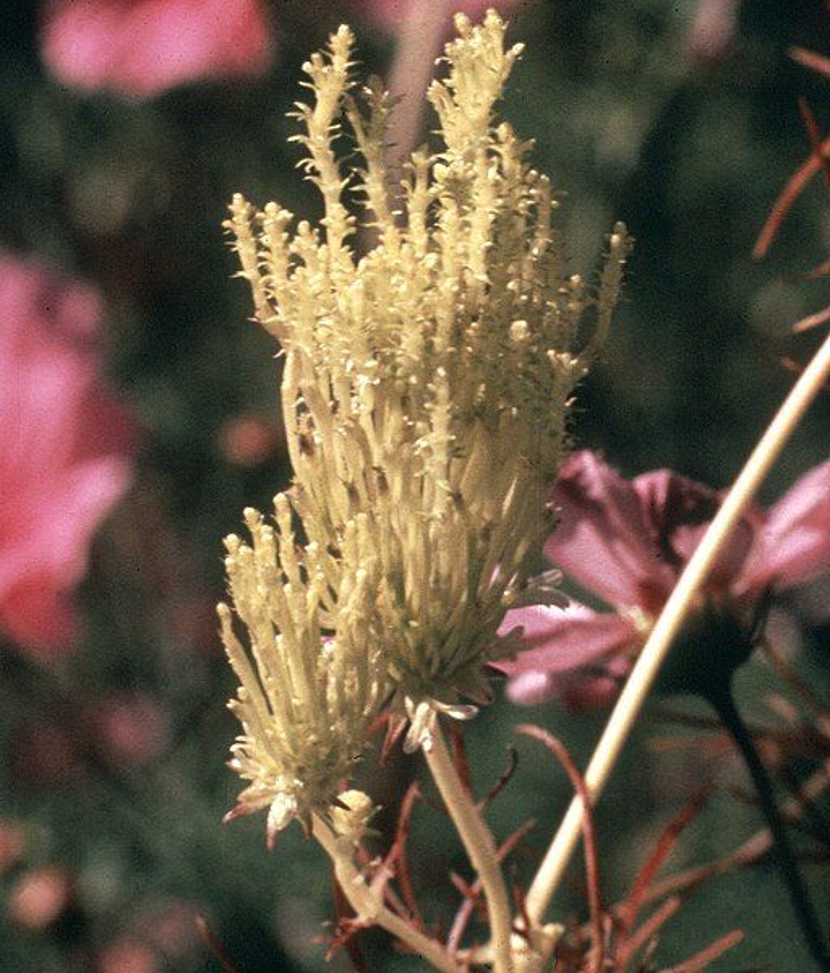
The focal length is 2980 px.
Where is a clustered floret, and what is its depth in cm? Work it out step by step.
Pixel: (402, 420)
Edge pixels: (325, 810), (467, 18)
Size in pixels = sqrt((467 - 325)^2 + (810 - 18)^2) = 805 px
True size ≈ 10.7 cm
Distance = focal length * true size / size in pixels = 2980 * 10.7 / 805 = 39.6 cm
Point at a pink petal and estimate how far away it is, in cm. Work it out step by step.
Pixel: (607, 535)
Edge pixels: (568, 459), (647, 610)
Size in pixels = sqrt((647 - 568)^2 + (610 - 459)^2) = 170 px
True size ≈ 2.8 cm
Distance = focal length * true size / size in pixels = 2980 * 2.8 / 170 = 49.1 cm
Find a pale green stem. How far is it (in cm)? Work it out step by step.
Pixel: (475, 847)
Edge pixels: (436, 720), (511, 967)
Size in pixels = sqrt((511 - 436)^2 + (967 - 720)^2) = 258 px
True size ≈ 3.6 cm
Distance = focal length * true size / size in pixels = 2980 * 3.6 / 258 = 41.6 cm
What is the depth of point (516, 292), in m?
0.400
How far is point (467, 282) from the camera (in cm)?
39.7
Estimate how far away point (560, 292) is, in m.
0.405
